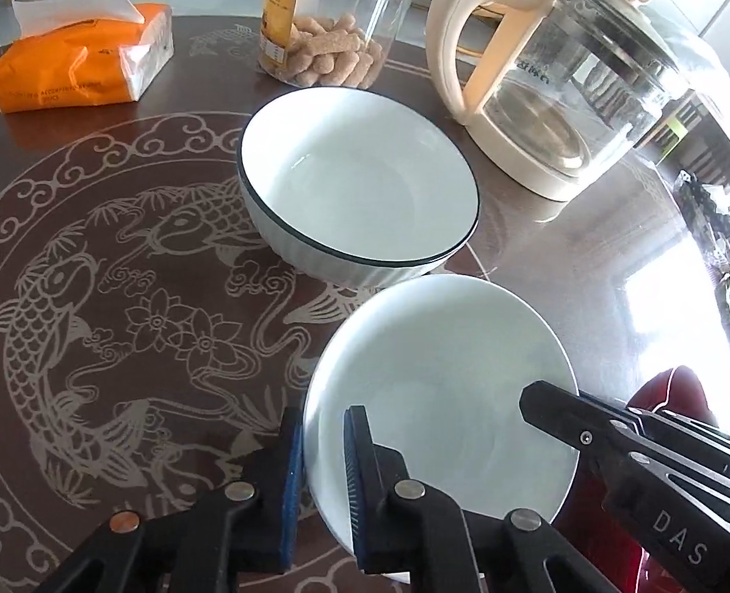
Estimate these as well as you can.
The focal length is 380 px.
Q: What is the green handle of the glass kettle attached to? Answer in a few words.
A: The handle is cream, not green.
Q: Which is farther out, the black-rimmed white bowl at (361, 184) or the plain white bowl at (440, 391)? Format: JSON
A: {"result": "black-rimmed white bowl"}
Q: what depth is point (462, 269) at
I need it in centimetres. Format: JSON
A: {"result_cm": 22.6}
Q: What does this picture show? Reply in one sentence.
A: A gripper is at the edge of a white bowl on a dark, patterned table, with another white bowl, a glass kettle, a clear jar and an orange pack nearby.
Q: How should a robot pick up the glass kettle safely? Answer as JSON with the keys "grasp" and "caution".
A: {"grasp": "by the handle", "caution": "keep it upright and avoid knocking the glass"}
